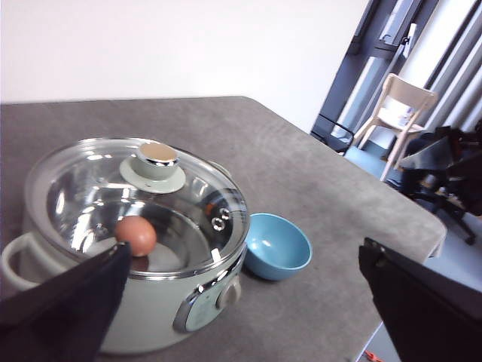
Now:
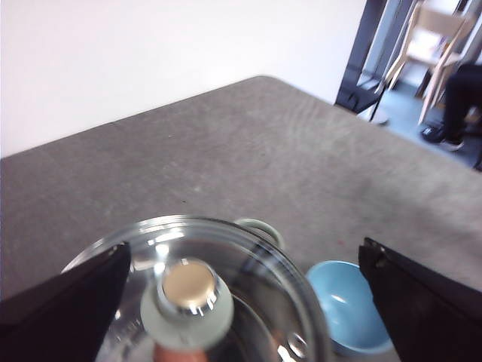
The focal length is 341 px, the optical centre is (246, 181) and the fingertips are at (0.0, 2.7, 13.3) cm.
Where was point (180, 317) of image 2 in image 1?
[148, 168]
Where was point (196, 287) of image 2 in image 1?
[163, 155]
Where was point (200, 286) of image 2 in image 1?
[166, 155]
